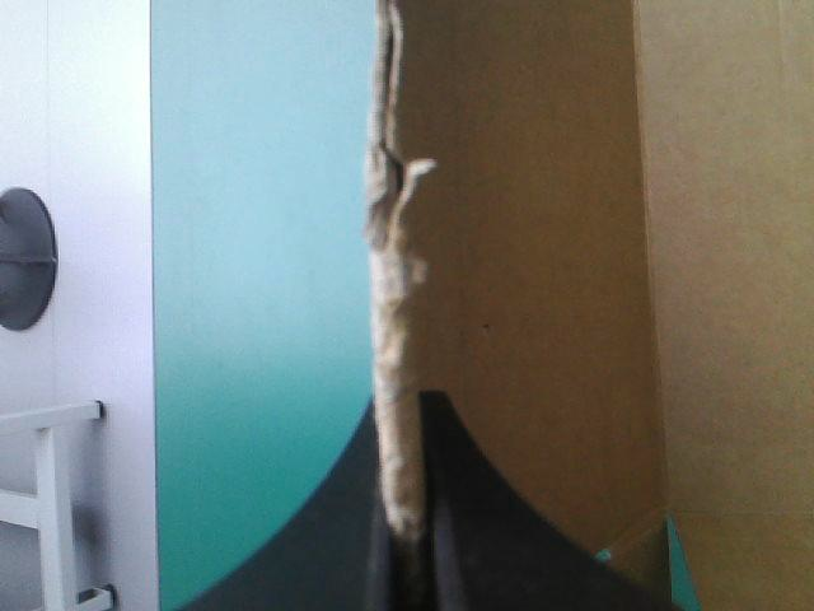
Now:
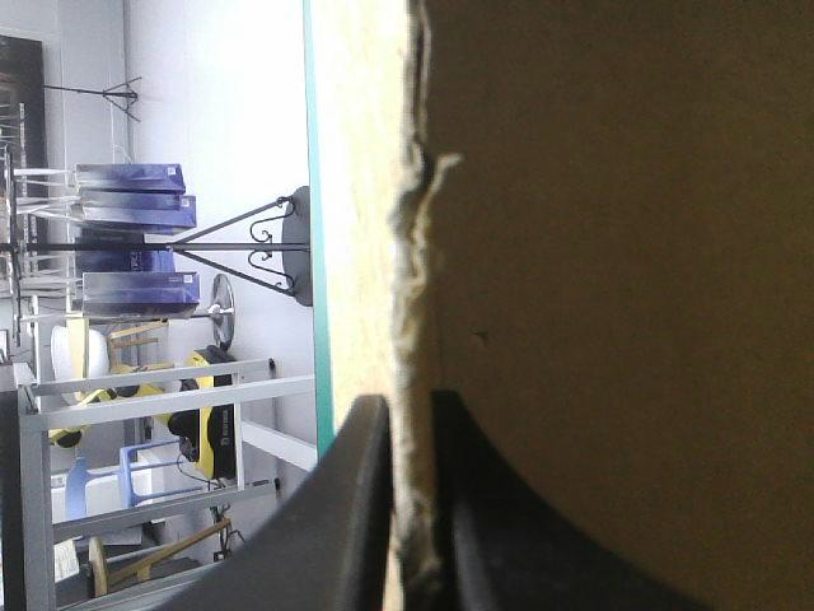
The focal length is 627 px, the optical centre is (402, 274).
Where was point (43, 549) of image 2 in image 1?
out of view
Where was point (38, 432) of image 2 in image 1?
out of view
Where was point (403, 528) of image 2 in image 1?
moved
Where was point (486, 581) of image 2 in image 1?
on the gripper
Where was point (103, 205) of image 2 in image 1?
out of view
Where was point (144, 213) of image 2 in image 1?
out of view
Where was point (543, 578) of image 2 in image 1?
on the gripper
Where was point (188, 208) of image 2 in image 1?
out of view
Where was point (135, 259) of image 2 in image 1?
out of view
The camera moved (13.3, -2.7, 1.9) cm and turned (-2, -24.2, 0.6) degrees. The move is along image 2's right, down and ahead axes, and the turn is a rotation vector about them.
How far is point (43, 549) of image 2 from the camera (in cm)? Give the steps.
Same point in image 1: out of view, so can't triangulate
Estimated depth: about 147.3 cm
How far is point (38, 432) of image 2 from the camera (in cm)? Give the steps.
Same point in image 1: out of view, so can't triangulate
Estimated depth: about 152.6 cm
